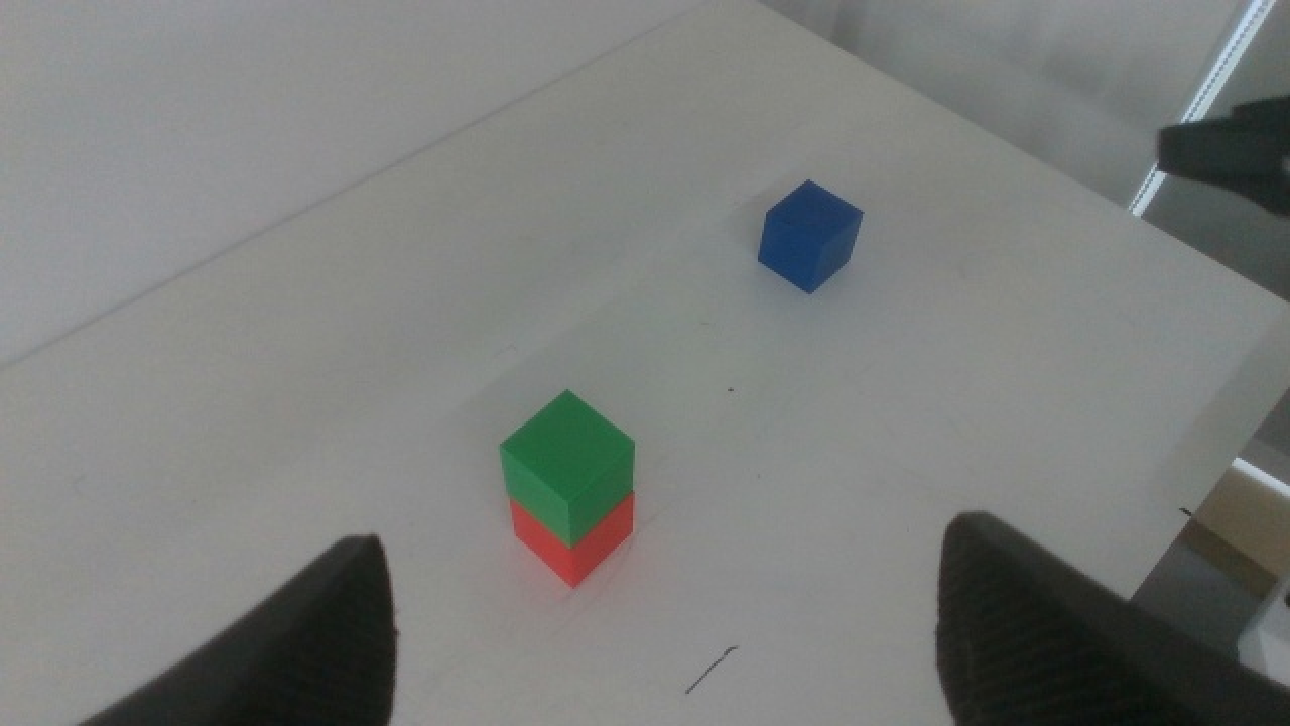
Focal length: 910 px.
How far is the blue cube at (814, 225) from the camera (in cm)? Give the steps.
True span ≈ 6.8 cm
Edges: (781, 275), (834, 196)
Span in pixels = sqrt((834 - 781)^2 + (275 - 196)^2) = 95 px
Depth = focal length * true span / span in pixels = 910 * 6.8 / 95 = 65.1 cm
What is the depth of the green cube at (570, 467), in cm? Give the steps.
True span ≈ 6.7 cm
Edges: (523, 425), (613, 506)
Span in pixels = sqrt((613 - 523)^2 + (506 - 425)^2) = 121 px
Depth = focal length * true span / span in pixels = 910 * 6.7 / 121 = 50.4 cm
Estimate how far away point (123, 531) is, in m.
0.564
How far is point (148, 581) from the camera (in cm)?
54.2
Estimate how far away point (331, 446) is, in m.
0.602
